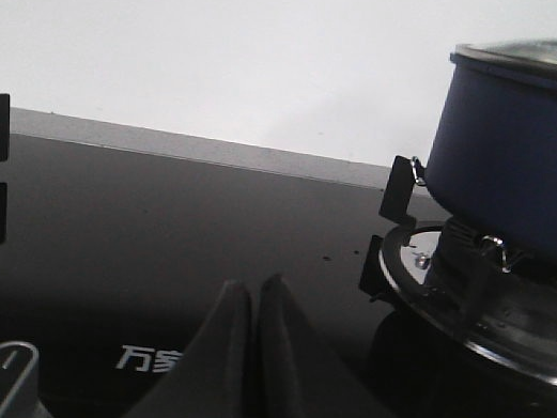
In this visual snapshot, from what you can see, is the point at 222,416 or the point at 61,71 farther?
the point at 61,71

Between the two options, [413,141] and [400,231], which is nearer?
[400,231]

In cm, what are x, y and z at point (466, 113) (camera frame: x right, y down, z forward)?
(10.6, -5.4, 30.1)

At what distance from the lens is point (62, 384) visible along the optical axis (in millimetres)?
221

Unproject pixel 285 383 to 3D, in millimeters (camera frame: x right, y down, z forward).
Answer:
(1, 25, 77)

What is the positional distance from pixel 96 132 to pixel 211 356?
18.93 inches

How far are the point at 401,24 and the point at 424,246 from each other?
26.7cm

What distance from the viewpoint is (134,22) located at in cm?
51.4

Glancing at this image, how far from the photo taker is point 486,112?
286mm

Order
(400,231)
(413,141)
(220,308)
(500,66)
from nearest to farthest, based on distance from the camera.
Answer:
(220,308) → (500,66) → (400,231) → (413,141)

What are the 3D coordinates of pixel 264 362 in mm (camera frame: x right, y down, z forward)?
(-3, 28, 98)

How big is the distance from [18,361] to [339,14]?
1.498 ft

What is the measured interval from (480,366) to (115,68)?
43.0 cm

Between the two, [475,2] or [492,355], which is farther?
[475,2]

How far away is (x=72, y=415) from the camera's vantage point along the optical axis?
0.685 ft

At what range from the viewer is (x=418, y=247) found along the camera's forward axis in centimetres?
37.8

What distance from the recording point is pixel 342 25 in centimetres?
53.2

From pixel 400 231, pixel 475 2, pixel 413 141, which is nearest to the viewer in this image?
pixel 400 231

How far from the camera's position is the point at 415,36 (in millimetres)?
543

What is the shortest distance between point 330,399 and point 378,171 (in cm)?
51.2

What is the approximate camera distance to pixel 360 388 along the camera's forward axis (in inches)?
3.04

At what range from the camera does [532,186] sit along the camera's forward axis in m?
0.27

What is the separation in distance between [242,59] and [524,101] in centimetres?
33.3
